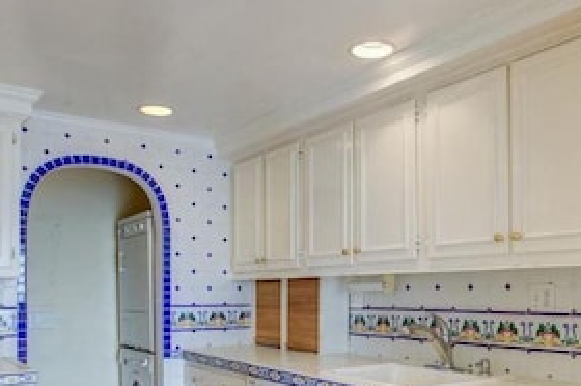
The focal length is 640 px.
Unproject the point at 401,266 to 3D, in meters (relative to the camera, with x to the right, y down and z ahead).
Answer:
(0.48, 0.32, 2.69)

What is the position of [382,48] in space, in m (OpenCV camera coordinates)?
(0.37, -0.54, 2.58)

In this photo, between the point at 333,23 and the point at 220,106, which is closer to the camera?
the point at 333,23

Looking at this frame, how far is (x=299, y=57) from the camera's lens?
2714 millimetres

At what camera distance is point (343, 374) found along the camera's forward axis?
2616mm

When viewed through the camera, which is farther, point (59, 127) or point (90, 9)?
point (59, 127)

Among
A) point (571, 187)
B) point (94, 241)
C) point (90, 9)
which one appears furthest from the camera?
point (94, 241)

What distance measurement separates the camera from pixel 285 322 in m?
3.79

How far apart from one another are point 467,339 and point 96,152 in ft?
7.59

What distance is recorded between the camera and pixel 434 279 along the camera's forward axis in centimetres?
297

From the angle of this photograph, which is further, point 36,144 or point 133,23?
point 36,144

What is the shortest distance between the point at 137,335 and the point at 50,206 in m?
1.11

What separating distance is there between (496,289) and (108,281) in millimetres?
3041

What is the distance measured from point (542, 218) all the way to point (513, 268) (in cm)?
32

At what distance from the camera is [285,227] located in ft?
11.6

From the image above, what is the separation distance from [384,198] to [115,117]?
1.69 m

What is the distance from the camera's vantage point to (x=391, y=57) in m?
2.65

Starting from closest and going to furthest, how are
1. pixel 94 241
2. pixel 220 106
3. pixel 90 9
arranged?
1. pixel 90 9
2. pixel 220 106
3. pixel 94 241

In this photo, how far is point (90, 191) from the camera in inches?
189

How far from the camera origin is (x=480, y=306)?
106 inches

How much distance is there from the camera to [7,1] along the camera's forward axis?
231cm

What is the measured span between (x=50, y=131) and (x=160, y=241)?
0.82 m

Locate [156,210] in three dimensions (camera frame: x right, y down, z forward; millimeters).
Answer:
(-777, 126, 3953)
